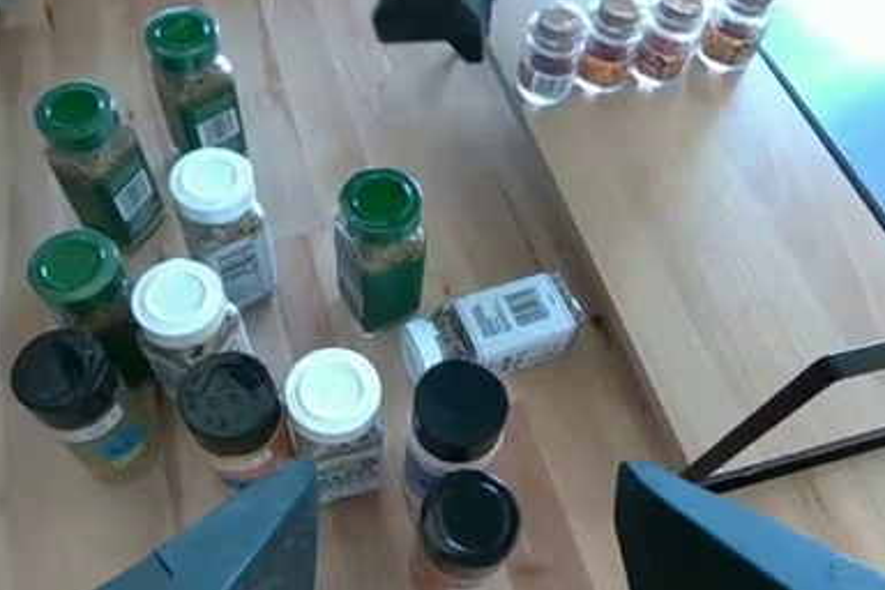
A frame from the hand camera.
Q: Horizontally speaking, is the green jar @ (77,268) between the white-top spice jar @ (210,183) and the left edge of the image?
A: yes
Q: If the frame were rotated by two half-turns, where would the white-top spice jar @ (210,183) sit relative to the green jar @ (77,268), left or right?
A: right
